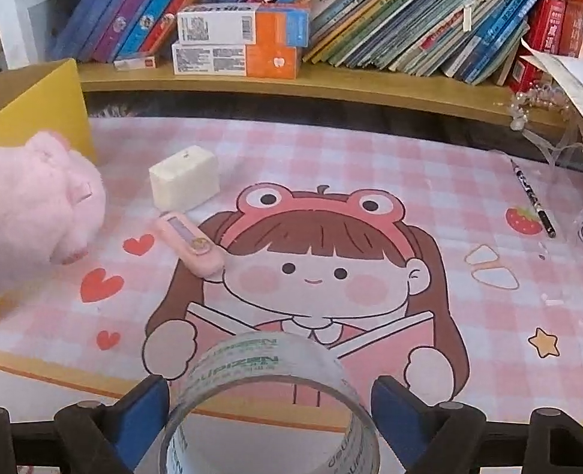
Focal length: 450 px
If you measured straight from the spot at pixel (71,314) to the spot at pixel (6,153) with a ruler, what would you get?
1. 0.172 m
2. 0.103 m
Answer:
1
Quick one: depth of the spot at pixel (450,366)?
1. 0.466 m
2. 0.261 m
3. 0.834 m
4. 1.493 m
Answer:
2
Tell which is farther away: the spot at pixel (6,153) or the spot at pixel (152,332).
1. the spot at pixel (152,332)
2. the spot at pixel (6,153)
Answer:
1
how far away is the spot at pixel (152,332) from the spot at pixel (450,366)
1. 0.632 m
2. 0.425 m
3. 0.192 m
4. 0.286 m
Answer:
3
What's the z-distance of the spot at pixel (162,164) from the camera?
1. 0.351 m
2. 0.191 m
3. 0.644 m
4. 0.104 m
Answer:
1
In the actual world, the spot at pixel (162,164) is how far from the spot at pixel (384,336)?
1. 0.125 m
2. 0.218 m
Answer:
2
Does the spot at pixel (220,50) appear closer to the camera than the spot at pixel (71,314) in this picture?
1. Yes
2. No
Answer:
2
